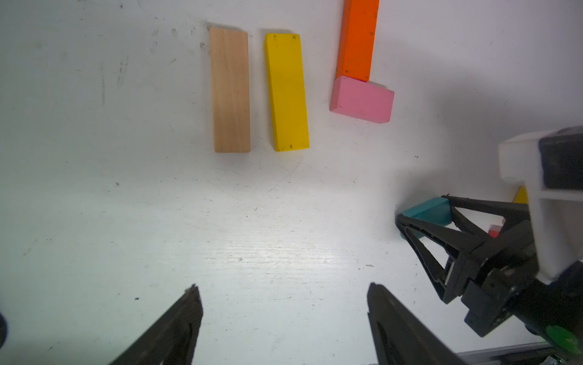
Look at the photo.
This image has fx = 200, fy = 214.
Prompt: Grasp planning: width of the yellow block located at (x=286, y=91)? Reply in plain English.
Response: About 3.0 cm across.

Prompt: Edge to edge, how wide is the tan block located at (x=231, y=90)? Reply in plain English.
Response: About 3.0 cm across.

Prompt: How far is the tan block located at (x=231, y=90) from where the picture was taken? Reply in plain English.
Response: Its depth is about 16.6 cm.

